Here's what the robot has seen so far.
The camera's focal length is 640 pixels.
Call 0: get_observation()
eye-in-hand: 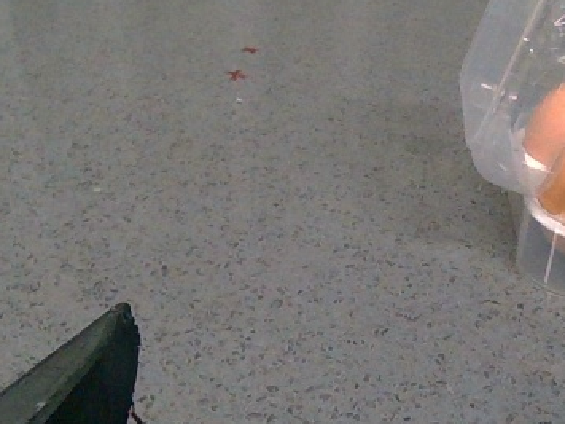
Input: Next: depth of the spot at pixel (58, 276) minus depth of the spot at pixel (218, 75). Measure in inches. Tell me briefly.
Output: Depth difference is -6.7 inches.
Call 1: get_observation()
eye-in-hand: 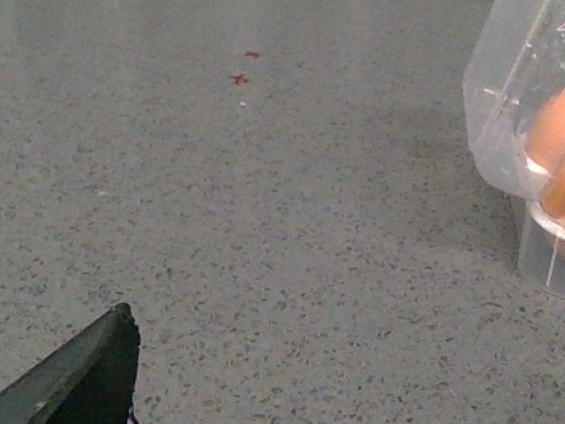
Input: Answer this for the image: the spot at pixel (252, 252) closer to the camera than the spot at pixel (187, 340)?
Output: Nope.
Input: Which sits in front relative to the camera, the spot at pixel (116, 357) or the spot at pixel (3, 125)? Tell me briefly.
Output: The spot at pixel (116, 357) is in front.
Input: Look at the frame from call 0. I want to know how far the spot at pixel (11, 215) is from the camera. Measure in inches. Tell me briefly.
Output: About 11.8 inches.
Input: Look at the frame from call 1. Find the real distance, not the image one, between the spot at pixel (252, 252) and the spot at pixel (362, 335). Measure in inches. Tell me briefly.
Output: 2.6 inches or so.
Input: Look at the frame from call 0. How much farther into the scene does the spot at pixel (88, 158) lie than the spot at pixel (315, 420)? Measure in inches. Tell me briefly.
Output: 5.4 inches, approximately.
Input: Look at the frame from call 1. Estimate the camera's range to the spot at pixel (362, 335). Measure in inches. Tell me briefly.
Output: It's about 9.3 inches away.
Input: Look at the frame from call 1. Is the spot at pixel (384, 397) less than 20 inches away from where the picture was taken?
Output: Yep.
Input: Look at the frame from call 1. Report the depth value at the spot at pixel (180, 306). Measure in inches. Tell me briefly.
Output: I'd say 9.8 inches.
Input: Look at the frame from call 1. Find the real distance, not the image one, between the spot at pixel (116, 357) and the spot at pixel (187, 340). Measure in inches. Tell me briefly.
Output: 5.7 inches
